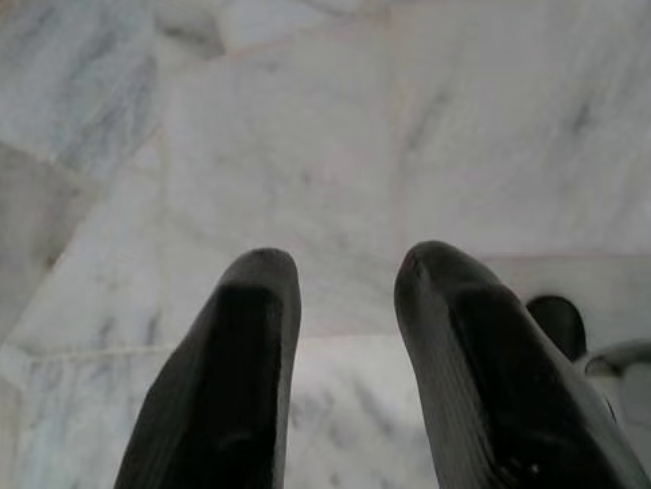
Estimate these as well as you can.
Give the pixel coordinates of the veined marble floor. Answer: (277, 70)
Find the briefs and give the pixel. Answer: briefs not found
